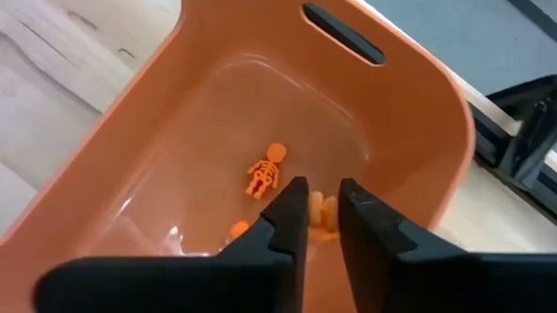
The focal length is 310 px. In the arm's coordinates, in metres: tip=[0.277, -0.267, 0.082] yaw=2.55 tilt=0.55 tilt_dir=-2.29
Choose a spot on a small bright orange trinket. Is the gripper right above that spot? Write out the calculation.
Small bright orange trinket: at (323, 213)
Going straight down, the gripper lands at: (305, 196)
Error right in the picture ≈ -0.002 m
Error up in the picture ≈ -0.006 m
Picture right, in the arm's axes = (cos(yaw), sin(yaw)) = (cos(2.55), sin(2.55)) = (-0.830, 0.558)
Picture up, in the arm's axes = (-sin(yaw), cos(yaw)) = (-0.558, -0.830)
Move = error right × picture right + error up × picture up = -0.002 × (-0.830, 0.558) + (-0.006) × (-0.558, -0.830) = (0.005, 0.004) m
New position = tip + move = (0.277, -0.267) + (0.005, 0.004) = (0.282, -0.263) m
Length of the move = √(0.005² + 0.004²) = 0.006 m
Lined up (within 0.02 m)? 0.006 < 0.02, so yes
